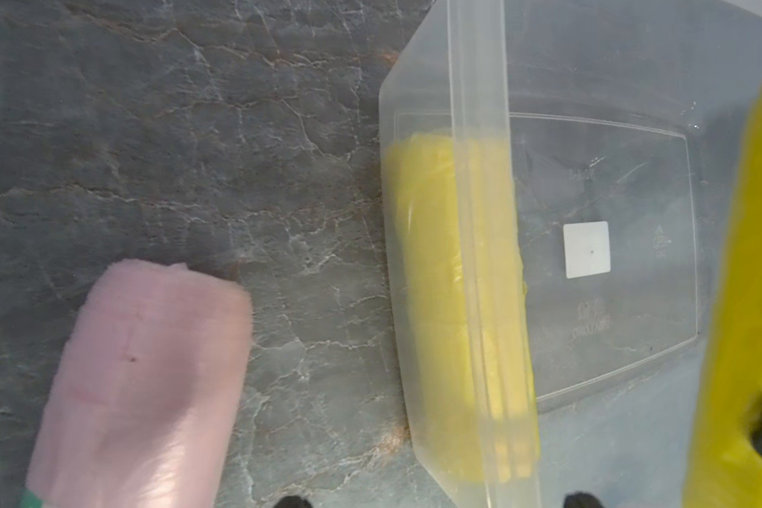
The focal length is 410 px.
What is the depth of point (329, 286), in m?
0.18
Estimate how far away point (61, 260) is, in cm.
13.5
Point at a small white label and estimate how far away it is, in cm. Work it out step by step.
Pixel: (585, 237)
Endpoints: (585, 223), (589, 275)
Apparent size = sqrt((589 - 585)^2 + (275 - 223)^2) = 52 px
Physical size: about 3.1 cm
Distance = focal length * physical size / apparent size = 410 * 3.1 / 52 = 24.4 cm
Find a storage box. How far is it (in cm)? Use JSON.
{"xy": [568, 119], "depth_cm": 25.0}
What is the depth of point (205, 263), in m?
0.15
